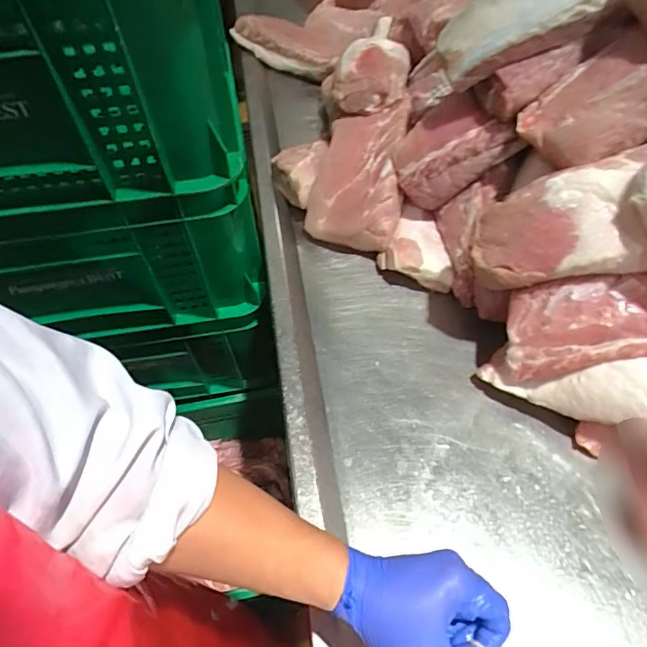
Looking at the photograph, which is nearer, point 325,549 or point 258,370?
point 325,549

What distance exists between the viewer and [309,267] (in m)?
0.744

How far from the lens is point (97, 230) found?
575 millimetres

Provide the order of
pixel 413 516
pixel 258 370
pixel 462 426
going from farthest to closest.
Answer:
pixel 258 370 → pixel 462 426 → pixel 413 516

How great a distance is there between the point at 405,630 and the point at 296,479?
8.41 inches

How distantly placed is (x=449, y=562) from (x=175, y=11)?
50.2cm

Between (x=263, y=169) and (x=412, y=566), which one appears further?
(x=263, y=169)

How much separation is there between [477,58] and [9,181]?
560mm

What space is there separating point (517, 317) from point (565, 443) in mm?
168

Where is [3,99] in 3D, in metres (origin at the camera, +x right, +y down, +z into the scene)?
(-0.289, -0.203, 0.444)

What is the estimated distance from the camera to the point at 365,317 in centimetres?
69.4

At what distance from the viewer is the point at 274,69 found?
1.054 meters

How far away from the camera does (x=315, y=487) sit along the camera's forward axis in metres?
0.531

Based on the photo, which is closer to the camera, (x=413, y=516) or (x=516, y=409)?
(x=413, y=516)

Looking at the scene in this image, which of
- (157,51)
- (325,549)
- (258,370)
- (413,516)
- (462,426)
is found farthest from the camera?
(258,370)

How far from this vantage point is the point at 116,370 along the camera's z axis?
35.3cm

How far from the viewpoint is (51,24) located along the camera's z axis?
1.278ft

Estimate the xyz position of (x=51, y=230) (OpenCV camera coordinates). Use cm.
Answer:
(-31.4, -10.8, 56.8)

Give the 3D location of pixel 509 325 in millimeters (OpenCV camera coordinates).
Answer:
(221, 3, 583)

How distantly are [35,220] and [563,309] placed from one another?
23.51 inches

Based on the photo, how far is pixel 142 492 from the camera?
0.326m

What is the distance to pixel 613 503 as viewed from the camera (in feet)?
1.803

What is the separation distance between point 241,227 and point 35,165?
0.259m
